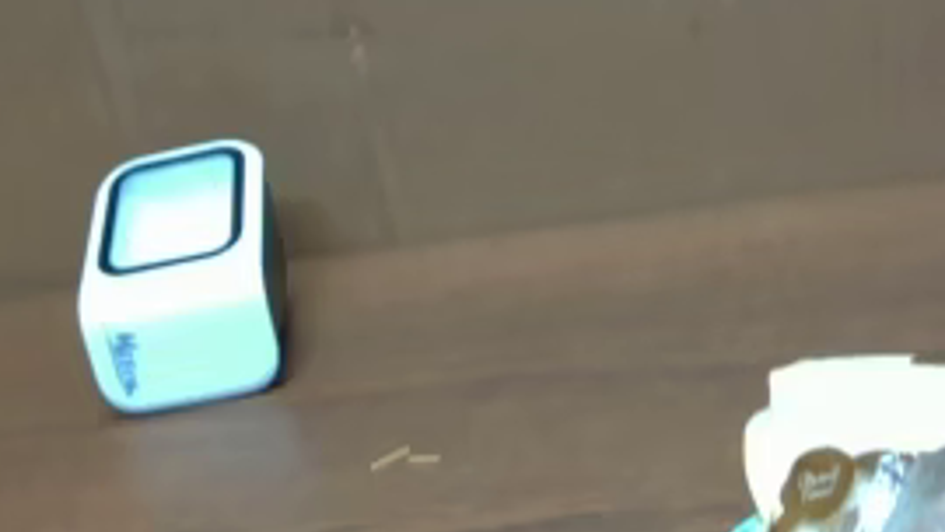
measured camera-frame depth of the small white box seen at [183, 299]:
51.6cm
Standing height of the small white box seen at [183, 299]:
8.6cm
